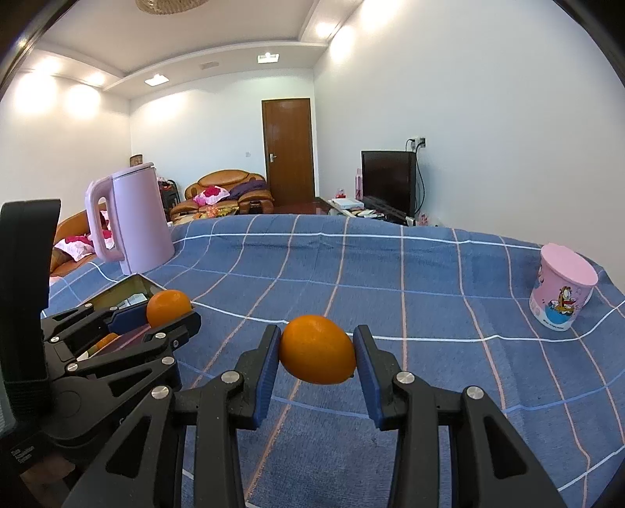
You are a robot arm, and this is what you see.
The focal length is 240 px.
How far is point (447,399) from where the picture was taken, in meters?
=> Approx. 0.063 m.
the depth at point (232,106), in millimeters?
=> Approx. 3349 mm.
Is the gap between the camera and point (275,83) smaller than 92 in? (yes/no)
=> No.
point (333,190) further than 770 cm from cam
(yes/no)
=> No.
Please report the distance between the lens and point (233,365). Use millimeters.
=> Approx. 203 mm.
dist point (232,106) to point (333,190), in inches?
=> Approx. 94.9 in.
